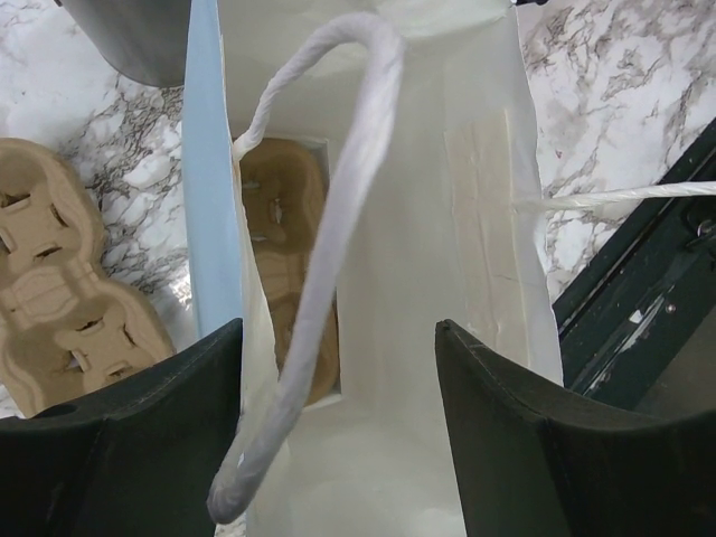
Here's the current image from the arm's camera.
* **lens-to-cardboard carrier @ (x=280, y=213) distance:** 381 mm
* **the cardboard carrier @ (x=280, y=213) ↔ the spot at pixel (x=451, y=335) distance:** 278 mm
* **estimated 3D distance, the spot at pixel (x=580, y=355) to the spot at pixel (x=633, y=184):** 198 mm
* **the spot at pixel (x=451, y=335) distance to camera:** 131 mm
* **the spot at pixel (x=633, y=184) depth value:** 480 mm
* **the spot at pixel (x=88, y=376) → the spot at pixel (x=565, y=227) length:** 470 mm
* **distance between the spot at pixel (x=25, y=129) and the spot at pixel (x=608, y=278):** 572 mm
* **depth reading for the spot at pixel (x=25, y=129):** 348 mm
